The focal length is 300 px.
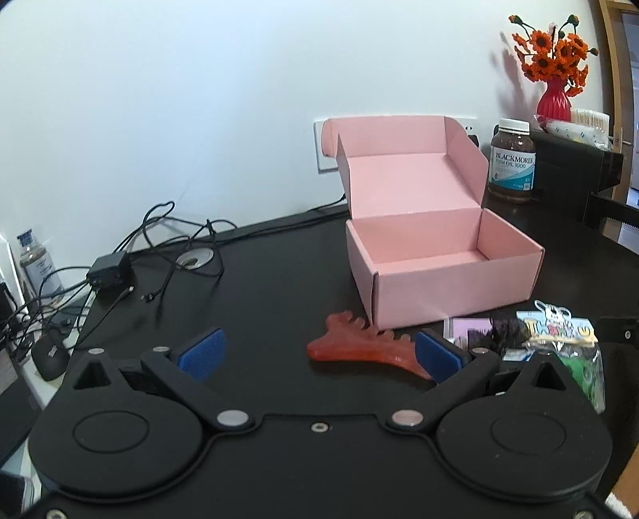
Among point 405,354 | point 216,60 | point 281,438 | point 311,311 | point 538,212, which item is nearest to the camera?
point 281,438

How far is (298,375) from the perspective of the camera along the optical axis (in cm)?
21.6

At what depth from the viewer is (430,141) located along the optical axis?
0.39m

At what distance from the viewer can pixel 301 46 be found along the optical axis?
425 mm

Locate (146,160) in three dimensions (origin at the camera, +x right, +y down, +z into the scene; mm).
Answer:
(-288, -166, 416)

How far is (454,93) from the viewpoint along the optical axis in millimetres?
559

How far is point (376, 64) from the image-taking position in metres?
0.48

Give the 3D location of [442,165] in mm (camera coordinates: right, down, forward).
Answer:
(167, -130, 374)

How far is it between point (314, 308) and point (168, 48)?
18.35 inches

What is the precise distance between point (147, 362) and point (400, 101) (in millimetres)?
610

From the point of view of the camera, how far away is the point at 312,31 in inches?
16.48

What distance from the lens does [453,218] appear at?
13.06 inches

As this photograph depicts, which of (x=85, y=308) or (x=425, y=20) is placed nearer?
(x=85, y=308)

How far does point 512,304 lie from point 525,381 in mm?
236

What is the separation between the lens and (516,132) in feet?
1.47

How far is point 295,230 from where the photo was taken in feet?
1.53

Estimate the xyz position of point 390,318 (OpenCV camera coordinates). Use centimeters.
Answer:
(5.8, 4.8, 24.2)

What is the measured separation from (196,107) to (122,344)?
373 mm

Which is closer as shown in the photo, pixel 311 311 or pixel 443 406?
pixel 443 406

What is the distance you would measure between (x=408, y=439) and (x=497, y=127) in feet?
2.55

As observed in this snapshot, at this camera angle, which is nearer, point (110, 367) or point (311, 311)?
point (110, 367)

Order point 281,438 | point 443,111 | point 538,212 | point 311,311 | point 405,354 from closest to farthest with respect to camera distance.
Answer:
point 281,438 → point 405,354 → point 311,311 → point 538,212 → point 443,111

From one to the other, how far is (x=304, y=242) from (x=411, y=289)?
0.22 metres
